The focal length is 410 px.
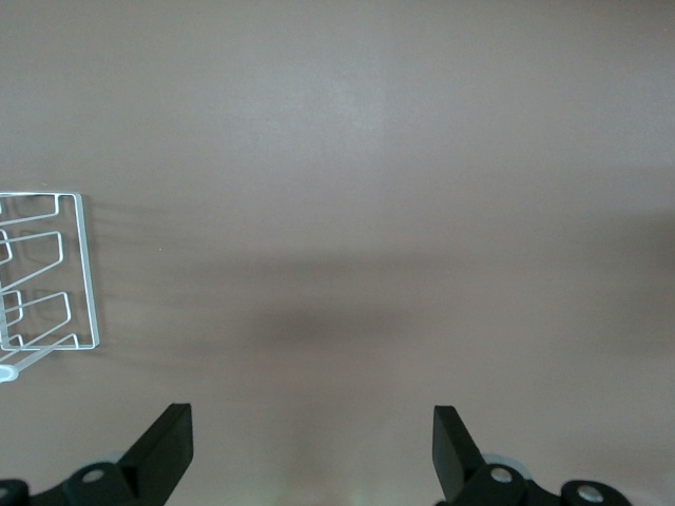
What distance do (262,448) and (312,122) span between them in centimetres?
51.0

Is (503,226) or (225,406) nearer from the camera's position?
(503,226)

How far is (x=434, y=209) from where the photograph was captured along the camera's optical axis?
1.903ft

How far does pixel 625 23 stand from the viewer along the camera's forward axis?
532 mm

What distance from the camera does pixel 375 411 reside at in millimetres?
646

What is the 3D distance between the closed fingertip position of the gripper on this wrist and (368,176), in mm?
443

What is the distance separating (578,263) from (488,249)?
0.455 feet

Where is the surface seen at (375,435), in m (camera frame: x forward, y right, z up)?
(0.656, 0.056, -0.287)

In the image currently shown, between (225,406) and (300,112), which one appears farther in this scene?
(225,406)

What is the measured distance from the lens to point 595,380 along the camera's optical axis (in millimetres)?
643

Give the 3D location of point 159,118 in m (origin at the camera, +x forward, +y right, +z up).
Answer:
(0.546, -0.243, 0.187)

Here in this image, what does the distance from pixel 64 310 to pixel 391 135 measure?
21.18 inches

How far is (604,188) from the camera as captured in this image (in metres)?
0.579

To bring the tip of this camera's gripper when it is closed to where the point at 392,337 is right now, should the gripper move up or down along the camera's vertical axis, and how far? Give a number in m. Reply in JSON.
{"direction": "down", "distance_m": 0.060}

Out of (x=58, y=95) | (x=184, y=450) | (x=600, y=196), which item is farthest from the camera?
(x=600, y=196)

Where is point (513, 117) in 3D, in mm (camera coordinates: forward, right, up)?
(555, 235, 191)

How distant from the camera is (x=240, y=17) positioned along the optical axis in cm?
52.1

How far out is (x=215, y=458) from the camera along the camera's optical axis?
659 mm

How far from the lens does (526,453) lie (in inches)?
26.30

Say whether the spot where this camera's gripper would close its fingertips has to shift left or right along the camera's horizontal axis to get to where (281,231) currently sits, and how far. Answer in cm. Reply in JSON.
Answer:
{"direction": "left", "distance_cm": 7.5}

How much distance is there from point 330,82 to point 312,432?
52.5 centimetres

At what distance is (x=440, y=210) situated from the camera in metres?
0.581

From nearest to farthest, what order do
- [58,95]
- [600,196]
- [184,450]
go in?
[184,450], [58,95], [600,196]

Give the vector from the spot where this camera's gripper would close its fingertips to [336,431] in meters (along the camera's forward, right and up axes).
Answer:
(0.488, 0.004, -0.217)

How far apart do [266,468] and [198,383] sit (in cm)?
18.3

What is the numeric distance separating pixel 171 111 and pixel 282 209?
0.196 m
